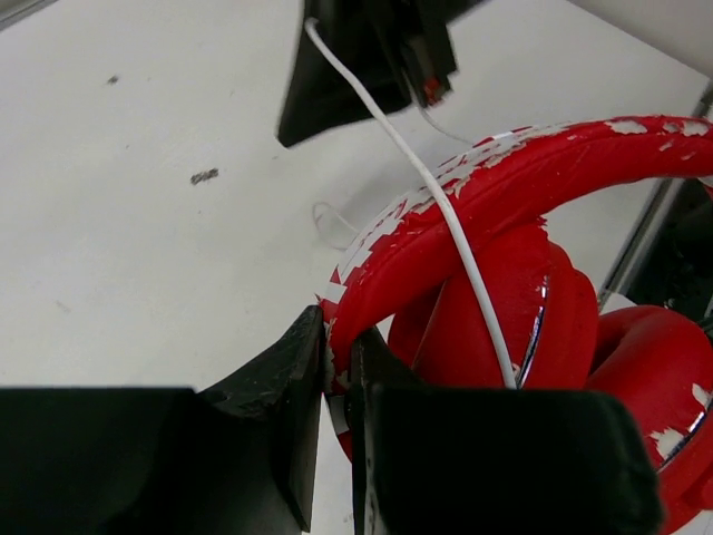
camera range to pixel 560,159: 10.6 centimeters
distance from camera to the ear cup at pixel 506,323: 11.2 centimeters
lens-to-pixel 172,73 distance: 49.1 centimeters
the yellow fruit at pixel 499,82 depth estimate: no yellow fruit in view
